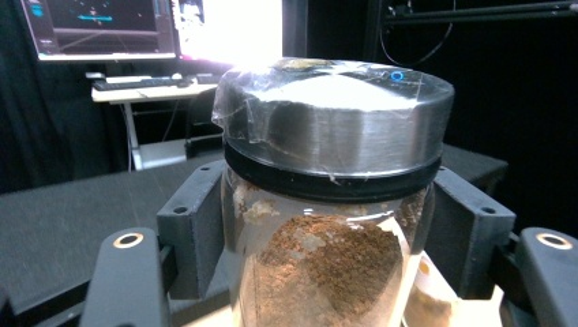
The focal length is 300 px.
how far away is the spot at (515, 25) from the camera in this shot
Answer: 33.6 in
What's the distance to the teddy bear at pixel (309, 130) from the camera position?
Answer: I can't tell, because I don't see any teddy bear.
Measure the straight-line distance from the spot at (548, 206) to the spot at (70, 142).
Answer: 81.4 in
